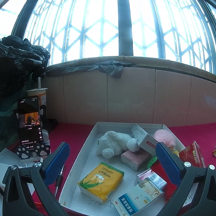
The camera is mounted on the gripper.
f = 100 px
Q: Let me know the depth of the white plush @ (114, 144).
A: 218 mm
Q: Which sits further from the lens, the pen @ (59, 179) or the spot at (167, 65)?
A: the spot at (167, 65)
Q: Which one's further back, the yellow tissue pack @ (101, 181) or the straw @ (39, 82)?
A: the straw
